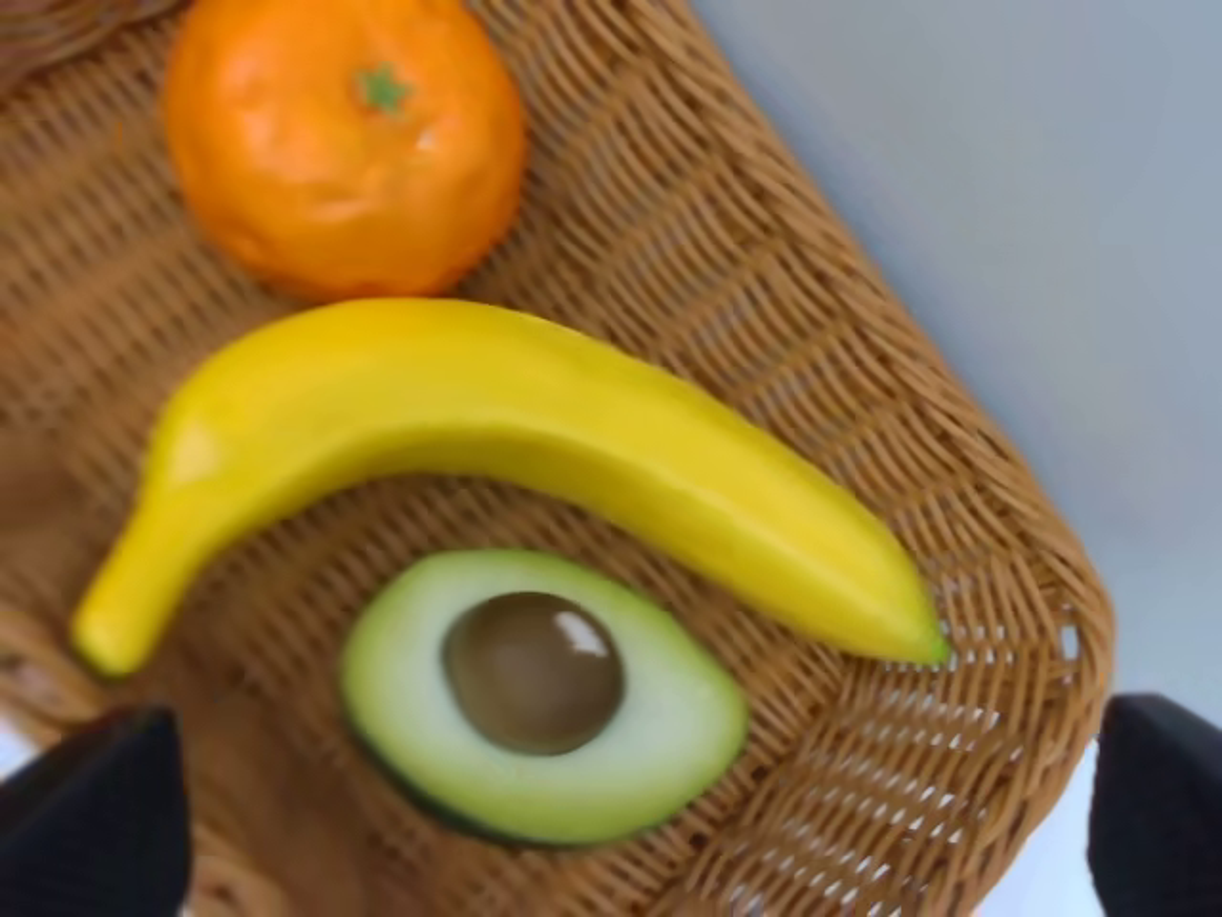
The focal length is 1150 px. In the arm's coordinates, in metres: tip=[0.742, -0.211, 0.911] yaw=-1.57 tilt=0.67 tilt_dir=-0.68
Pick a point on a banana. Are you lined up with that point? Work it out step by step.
Banana: at (514, 449)
Where the gripper would land if lowered vertically: (302, 675)
Gap right in the image: about 0.033 m
Gap up in the image: about 0.049 m
Image right, in the arm's axes = (cos(yaw), sin(yaw)) = (cos(-1.57), sin(-1.57)) = (0.001, -1.000)
Image up, in the arm's axes = (-sin(yaw), cos(yaw)) = (1.000, 0.001)
Move = gap right * image right + gap up * image up = 0.033 * (0.001, -1.000) + 0.049 * (1.000, 0.001) = (0.049, -0.033) m
Target = tip + move = (0.742, -0.211) + (0.049, -0.033) = (0.791, -0.244) m
Distance to move = sqrt(0.049^2 + (-0.033)^2) = 0.059 m
Lined up (within 0.02 m)? 0.059 >= 0.02, so no
